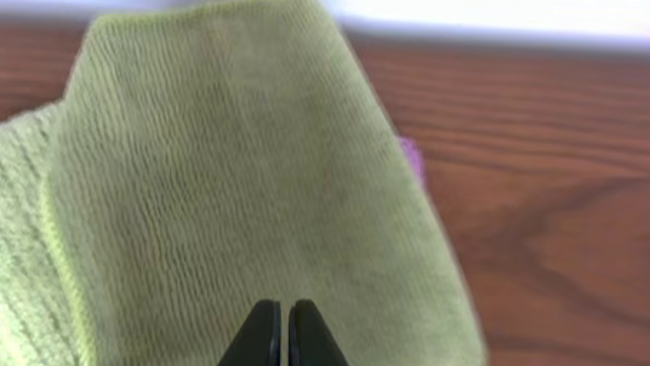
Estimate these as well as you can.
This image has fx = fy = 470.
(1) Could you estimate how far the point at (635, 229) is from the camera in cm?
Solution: Approx. 23.7 cm.
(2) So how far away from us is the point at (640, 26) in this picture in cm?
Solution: Approx. 27.7 cm.
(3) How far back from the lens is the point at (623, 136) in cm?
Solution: Approx. 25.0 cm.
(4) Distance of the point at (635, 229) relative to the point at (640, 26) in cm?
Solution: Approx. 12.3 cm.
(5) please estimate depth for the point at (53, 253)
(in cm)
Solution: Approx. 13.0 cm.
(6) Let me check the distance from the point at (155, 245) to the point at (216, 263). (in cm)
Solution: Approx. 1.9 cm.
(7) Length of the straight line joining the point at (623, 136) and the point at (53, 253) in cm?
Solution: Approx. 26.5 cm.
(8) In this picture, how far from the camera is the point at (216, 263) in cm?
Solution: Approx. 14.0 cm.
